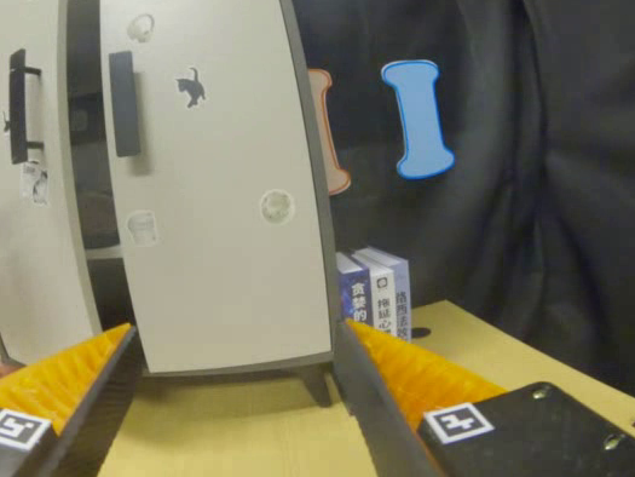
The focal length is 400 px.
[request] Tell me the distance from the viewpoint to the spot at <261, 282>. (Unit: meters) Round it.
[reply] 0.48m
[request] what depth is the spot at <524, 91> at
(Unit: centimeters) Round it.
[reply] 91cm
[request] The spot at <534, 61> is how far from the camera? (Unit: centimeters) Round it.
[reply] 89cm
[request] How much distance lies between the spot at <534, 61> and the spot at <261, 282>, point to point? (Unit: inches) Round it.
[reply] 40in
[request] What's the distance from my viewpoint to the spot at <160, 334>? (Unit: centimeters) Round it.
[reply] 46cm
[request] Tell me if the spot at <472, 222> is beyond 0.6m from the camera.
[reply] yes
